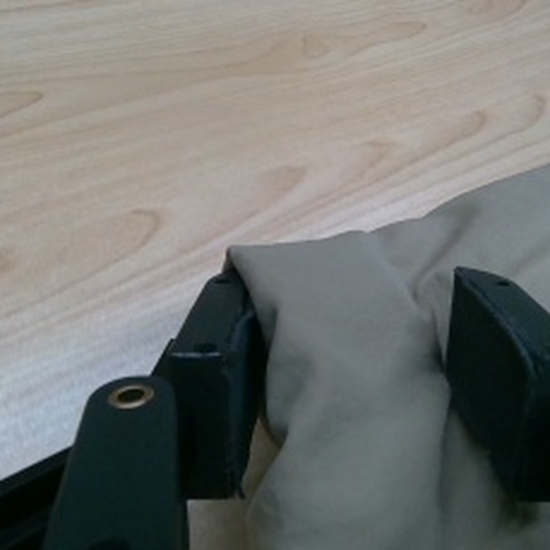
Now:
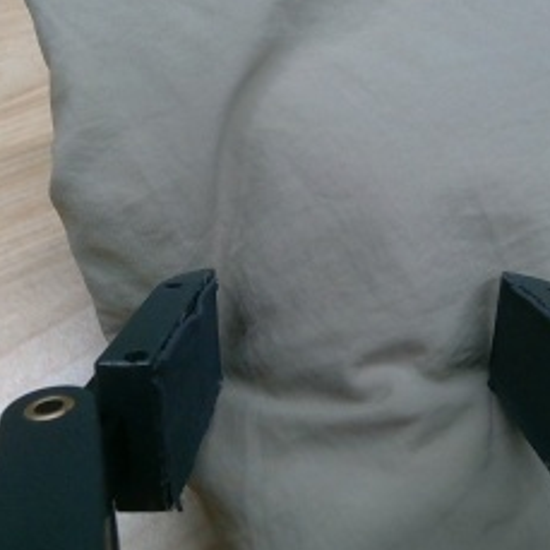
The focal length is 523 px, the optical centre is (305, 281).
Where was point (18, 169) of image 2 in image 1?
hidden
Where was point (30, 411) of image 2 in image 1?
on the gripper
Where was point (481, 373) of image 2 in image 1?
moved
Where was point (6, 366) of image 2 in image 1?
out of view
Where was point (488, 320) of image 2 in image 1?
moved
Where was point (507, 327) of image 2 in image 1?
on the gripper
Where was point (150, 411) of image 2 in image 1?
on the gripper
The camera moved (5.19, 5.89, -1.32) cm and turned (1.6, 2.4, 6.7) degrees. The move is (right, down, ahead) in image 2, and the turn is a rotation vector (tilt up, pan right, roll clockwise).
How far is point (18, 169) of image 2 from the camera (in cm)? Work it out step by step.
Match in image 1: hidden, so can't triangulate
Depth by eye ≈ 15.0 cm
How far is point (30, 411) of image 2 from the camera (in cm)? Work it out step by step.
Match in image 1: it moves with the camera, so can't triangulate
Depth by eye ≈ 6.6 cm
